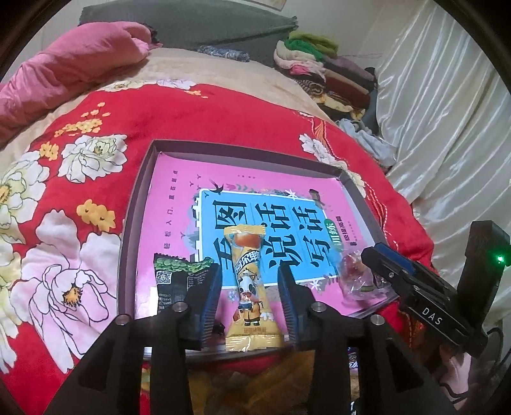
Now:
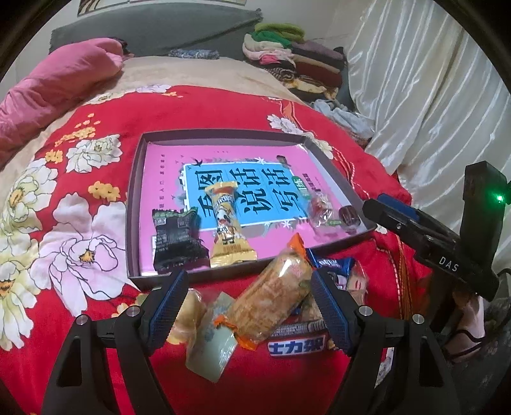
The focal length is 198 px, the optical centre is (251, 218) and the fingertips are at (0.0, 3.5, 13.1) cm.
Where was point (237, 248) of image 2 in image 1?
[262, 331]
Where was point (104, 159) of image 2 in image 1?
[103, 166]
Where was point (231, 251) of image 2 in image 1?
[254, 333]
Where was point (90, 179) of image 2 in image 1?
[81, 195]
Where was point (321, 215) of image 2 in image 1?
[356, 279]
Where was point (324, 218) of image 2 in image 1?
[358, 284]
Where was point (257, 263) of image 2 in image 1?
[283, 350]
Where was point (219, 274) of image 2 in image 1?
[236, 358]
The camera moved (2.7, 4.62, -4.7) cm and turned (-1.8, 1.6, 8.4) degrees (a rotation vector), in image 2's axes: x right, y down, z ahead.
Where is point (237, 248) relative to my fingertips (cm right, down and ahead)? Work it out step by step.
Same point in image 1: (262, 331)
Lens distortion: too large to triangulate
Estimated depth ≈ 16.9 cm
Right of the camera = (x − centre x) × depth / focal length = (237 − 251) × 16.9 / 198 = -1.2 cm
Down from the camera = (y − centre y) × depth / focal length = (248 − 218) × 16.9 / 198 = 2.6 cm
Offset = (right, down, depth) − fingertips = (-1.2, 2.6, 16.9) − (0.0, 3.5, 13.1) = (-1.2, -0.9, 3.8) cm
If I closed now, would that point be between the fingertips? no
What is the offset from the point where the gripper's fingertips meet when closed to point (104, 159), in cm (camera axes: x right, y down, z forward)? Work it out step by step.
Same point in image 1: (103, 166)
Lens distortion: too large to triangulate
Estimated depth ≈ 21.5 cm
Right of the camera ≈ -21.0 cm
Down from the camera ≈ -8.5 cm
Offset = (right, down, depth) − fingertips = (-21.0, -8.5, 21.5) − (0.0, 3.5, 13.1) = (-21.0, -12.0, 8.4) cm
If I closed now, would that point be between the fingertips? no
